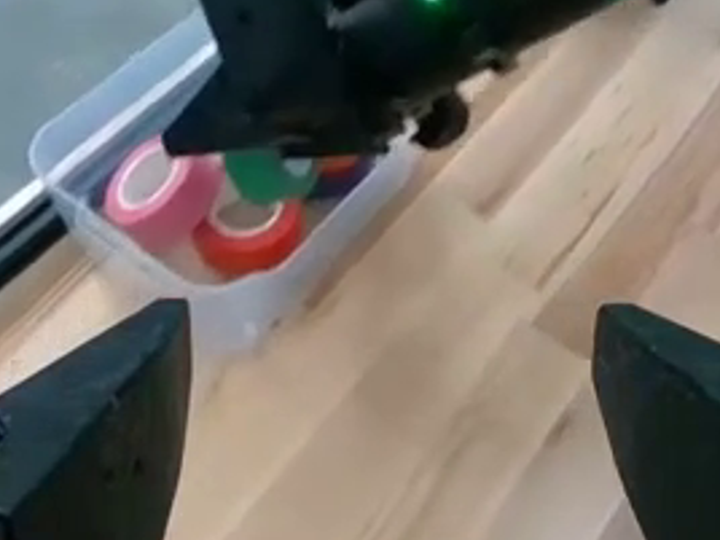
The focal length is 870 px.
The red roll at (245, 235) and the pink roll at (157, 184) are 57 millimeters apart.
Comparing the point at (672, 55) and the point at (240, 345), the more distant object is the point at (672, 55).
Along the camera's viewing axis, the red roll at (245, 235) is 466 millimeters out.
The distance from the camera to the pink roll at (157, 184) is 471 millimeters.
